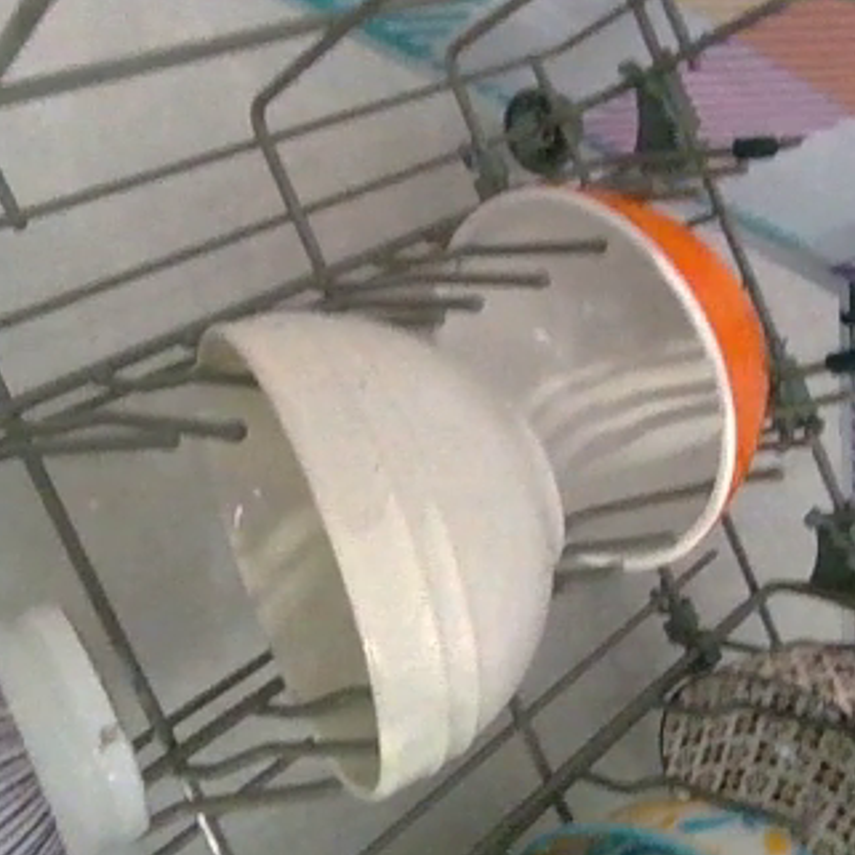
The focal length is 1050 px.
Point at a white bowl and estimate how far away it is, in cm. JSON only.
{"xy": [384, 494], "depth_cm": 20.3}
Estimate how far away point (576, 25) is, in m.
0.42
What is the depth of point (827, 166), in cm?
51.3
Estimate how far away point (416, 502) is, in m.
0.21
